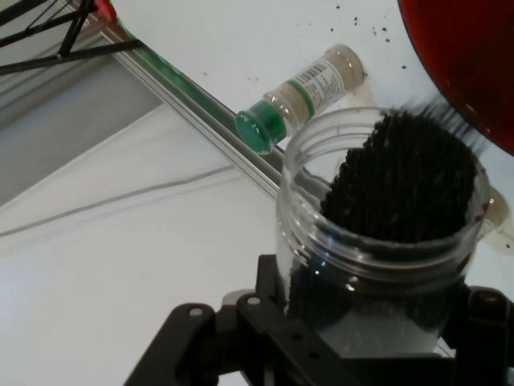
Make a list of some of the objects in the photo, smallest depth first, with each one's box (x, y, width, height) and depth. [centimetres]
1. red bowl: [398, 0, 116, 155], 23.0 cm
2. spice bottle green cap: [235, 100, 52, 54], 35.0 cm
3. black wire rack: [0, 0, 143, 76], 111.6 cm

